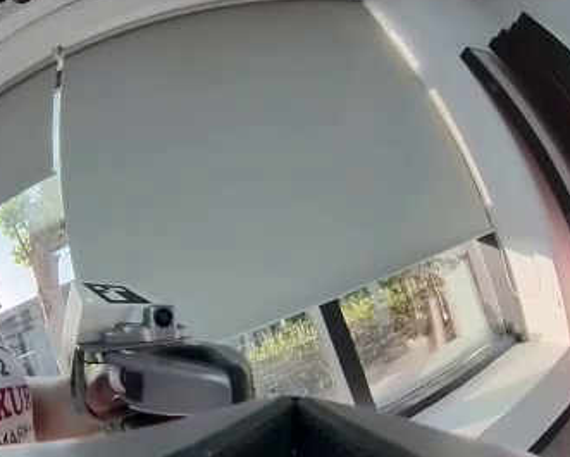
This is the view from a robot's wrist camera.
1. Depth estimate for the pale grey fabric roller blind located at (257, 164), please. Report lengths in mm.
Roughly 898mm from the viewpoint.
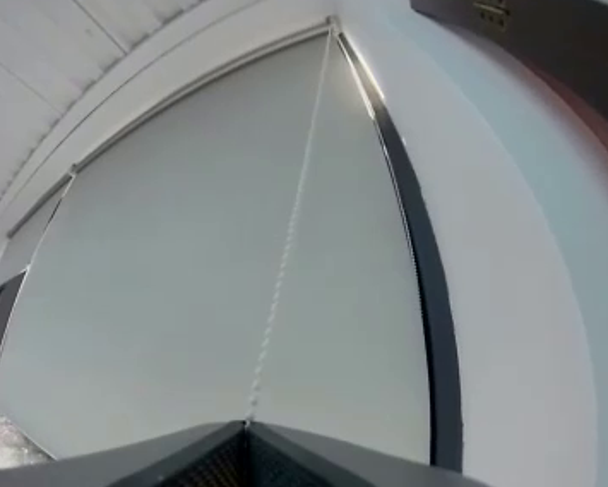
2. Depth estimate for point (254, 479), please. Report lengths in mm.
Roughly 75mm from the viewpoint.
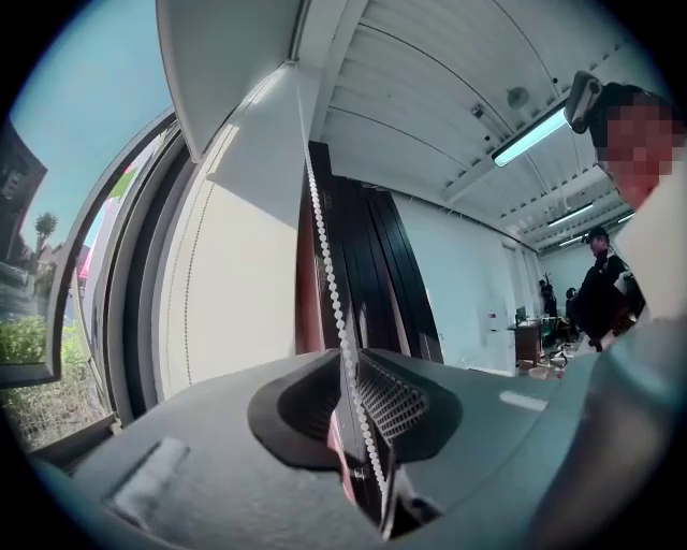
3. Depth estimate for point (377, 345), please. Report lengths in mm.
Roughly 432mm from the viewpoint.
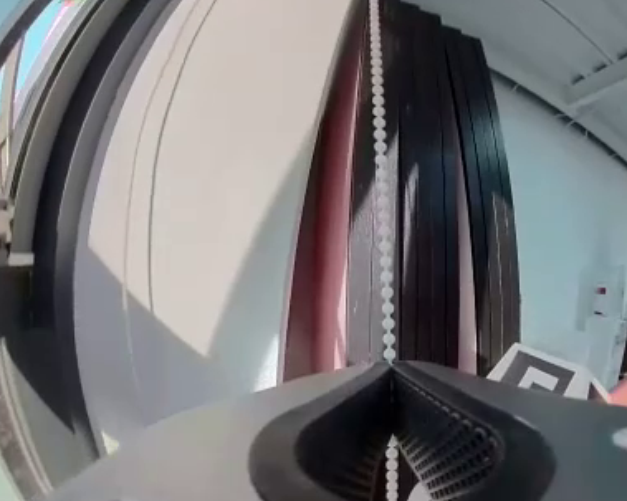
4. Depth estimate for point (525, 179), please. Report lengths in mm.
Roughly 1374mm from the viewpoint.
